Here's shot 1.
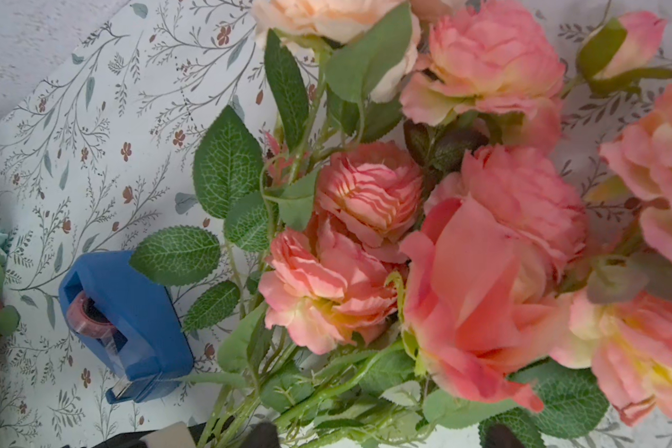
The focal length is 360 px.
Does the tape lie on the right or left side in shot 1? left
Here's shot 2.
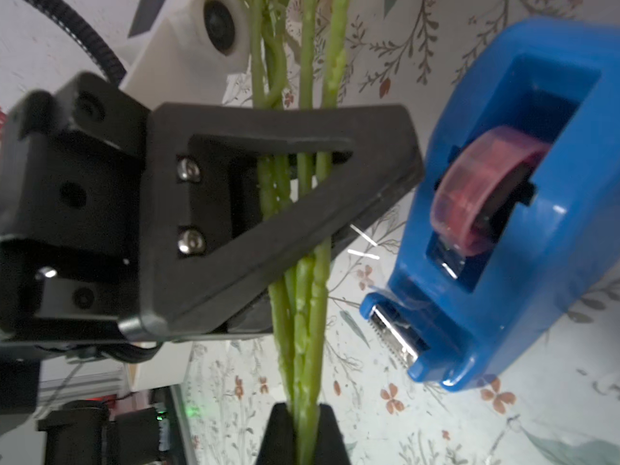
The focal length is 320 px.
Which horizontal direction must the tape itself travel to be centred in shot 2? left
